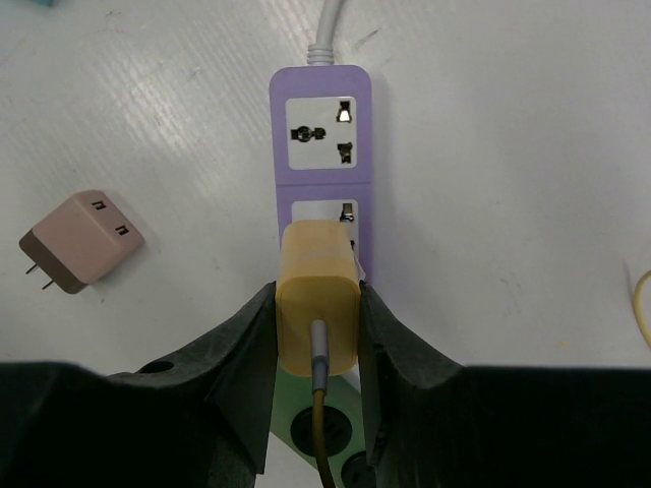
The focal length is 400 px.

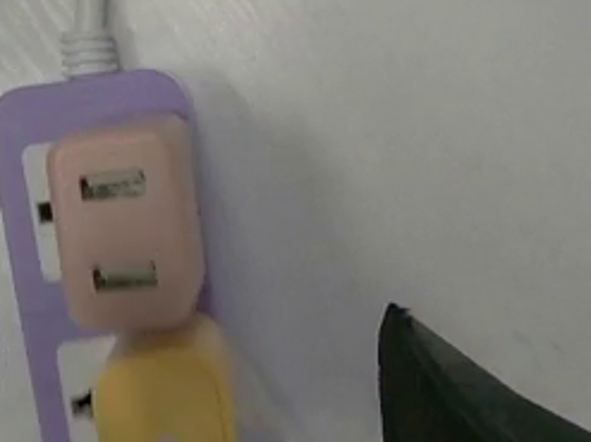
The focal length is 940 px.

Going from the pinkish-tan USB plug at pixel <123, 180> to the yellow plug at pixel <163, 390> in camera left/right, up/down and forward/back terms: 7 millimeters right, 42 millimeters down and 8 millimeters forward.
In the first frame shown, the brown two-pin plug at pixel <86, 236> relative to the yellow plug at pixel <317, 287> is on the left.
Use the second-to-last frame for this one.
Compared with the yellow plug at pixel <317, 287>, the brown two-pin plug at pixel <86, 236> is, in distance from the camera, farther.
